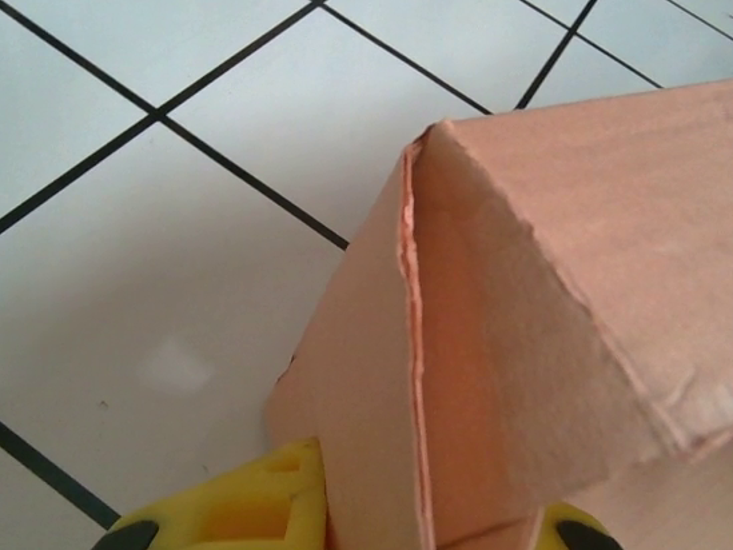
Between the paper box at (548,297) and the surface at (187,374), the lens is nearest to the paper box at (548,297).
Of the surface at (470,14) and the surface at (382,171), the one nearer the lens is the surface at (382,171).
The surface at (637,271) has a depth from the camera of 6.3 cm.
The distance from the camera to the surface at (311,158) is 18.6 cm.
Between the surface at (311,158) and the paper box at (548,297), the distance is 14.0 cm.
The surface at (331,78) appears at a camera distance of 21.0 cm.
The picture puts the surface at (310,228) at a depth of 17.2 cm.
